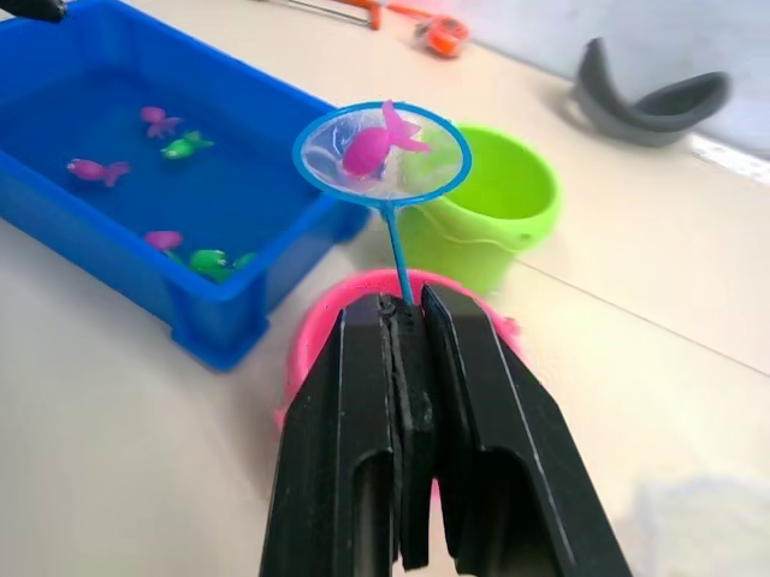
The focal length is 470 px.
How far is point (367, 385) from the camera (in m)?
0.061
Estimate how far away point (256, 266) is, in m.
0.270
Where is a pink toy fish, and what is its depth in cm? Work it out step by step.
Location: (367, 150)
Edges: (346, 151), (412, 124)
Apparent size = √((412 − 346)² + (151 − 124)²) = 71 px
Actual size ≈ 3.2 cm
Depth = focal length × actual size ÷ apparent size = 470 × 3.2 ÷ 71 = 21.2 cm
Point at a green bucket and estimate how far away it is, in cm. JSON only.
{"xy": [466, 235], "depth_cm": 31.8}
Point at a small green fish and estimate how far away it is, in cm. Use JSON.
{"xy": [181, 149], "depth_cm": 38.5}
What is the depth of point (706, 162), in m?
0.621
